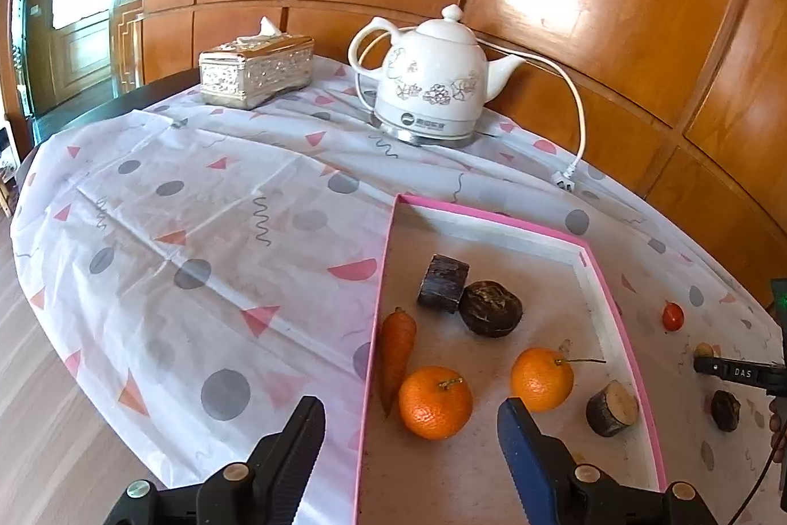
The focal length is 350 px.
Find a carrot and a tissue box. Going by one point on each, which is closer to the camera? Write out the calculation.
Carrot: at (396, 352), depth ~ 20.1 cm
Tissue box: at (256, 71), depth ~ 39.5 cm
Compare the depths: 20.1 < 39.5
Closer: carrot
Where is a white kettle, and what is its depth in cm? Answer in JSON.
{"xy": [433, 84], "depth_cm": 36.5}
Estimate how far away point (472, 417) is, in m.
0.202
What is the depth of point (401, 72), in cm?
36.8
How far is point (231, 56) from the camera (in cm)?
36.1
